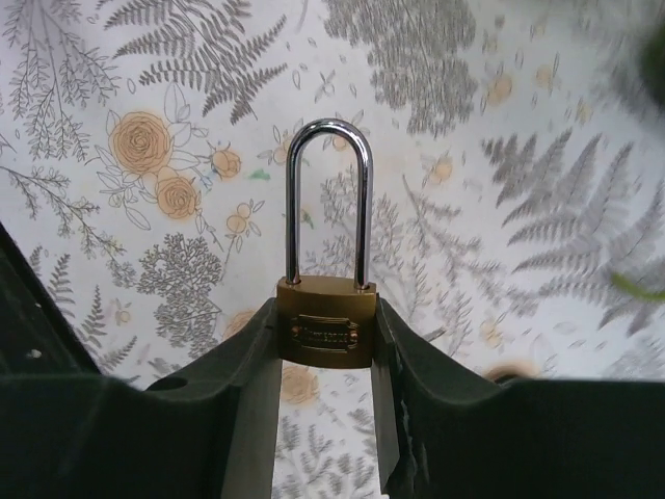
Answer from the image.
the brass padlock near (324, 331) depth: 12.1 centimetres
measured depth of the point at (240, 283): 26.9 centimetres
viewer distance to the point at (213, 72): 25.2 centimetres
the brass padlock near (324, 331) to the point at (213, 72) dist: 20.2 centimetres
